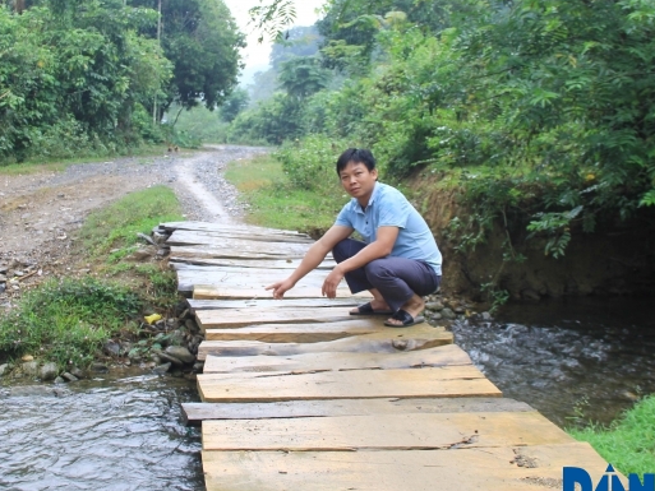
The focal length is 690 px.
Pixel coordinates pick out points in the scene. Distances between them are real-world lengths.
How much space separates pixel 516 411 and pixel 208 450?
1653 millimetres

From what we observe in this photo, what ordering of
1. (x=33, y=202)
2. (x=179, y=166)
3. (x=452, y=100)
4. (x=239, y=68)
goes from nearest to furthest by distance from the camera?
(x=452, y=100), (x=33, y=202), (x=179, y=166), (x=239, y=68)

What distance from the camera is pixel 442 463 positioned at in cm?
311

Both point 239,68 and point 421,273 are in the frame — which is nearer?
point 421,273

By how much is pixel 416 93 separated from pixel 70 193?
7125 millimetres

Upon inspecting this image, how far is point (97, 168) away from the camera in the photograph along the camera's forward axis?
52.7ft

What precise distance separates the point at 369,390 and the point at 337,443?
697mm

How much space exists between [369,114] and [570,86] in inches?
343

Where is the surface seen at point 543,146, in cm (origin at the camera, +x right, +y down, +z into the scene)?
(230, -108, 762)

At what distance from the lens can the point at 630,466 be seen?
3855mm

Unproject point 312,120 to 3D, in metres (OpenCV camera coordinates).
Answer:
(-0.69, -5.50, 30.21)

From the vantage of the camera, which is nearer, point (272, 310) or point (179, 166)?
point (272, 310)

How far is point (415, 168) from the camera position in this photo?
11.5 meters

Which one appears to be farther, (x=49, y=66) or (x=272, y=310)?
(x=49, y=66)

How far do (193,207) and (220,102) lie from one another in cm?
2527

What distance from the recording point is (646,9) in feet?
17.7

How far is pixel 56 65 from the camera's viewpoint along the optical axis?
60.3 feet

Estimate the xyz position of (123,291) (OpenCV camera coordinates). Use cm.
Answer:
(-207, 47, 689)

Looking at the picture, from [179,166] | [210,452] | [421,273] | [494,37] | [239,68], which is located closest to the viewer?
[210,452]

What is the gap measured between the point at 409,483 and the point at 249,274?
13.0 feet

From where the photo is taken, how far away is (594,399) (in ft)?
19.6

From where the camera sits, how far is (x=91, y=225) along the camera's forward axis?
957 cm

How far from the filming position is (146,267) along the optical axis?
24.4 feet
